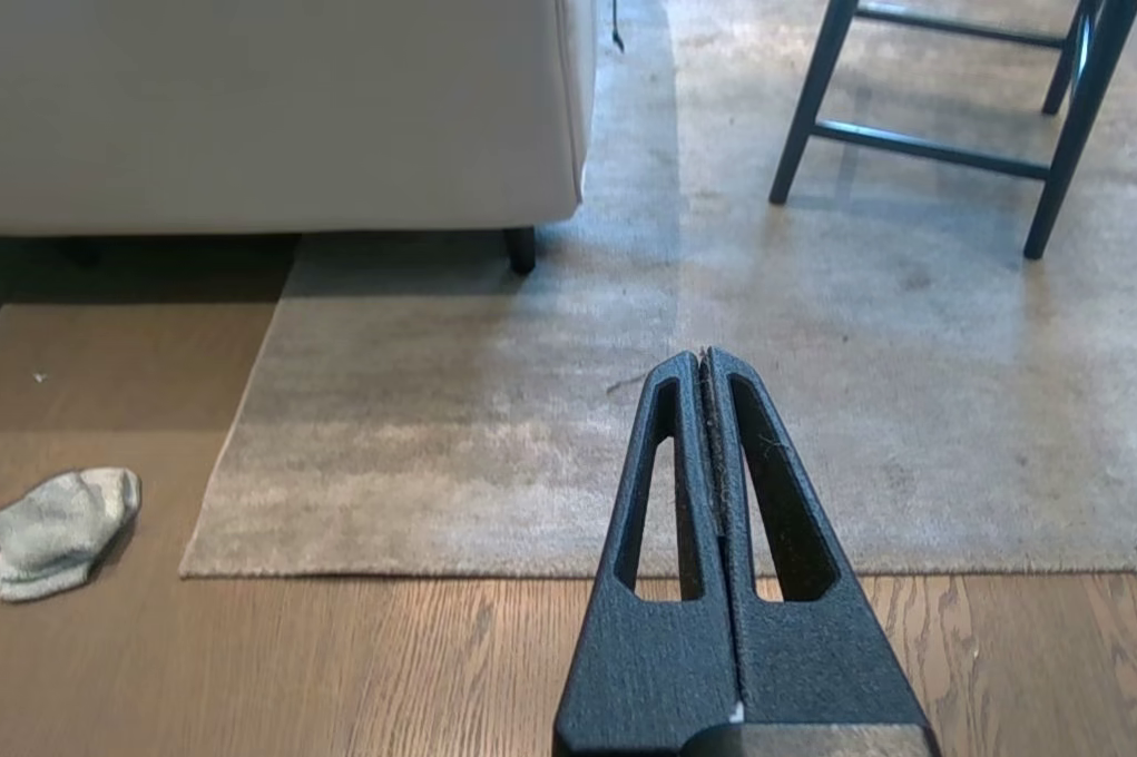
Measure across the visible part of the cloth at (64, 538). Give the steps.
True size ≈ 11.9 cm
Edges: (44, 479), (81, 585)
Size in pixels = √((81 - 44)² + (585 - 479)²) = 112 px
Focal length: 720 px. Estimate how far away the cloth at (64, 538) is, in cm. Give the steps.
Distance = focal length · true size / size in pixels = 720 · 11.9 / 112 = 76.5 cm
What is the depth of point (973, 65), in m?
1.28
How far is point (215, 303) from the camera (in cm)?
100.2
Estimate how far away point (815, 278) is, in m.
1.00
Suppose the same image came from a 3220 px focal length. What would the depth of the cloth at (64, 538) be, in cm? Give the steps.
Distance = focal length · true size / size in pixels = 3220 · 11.9 / 112 = 342.1 cm
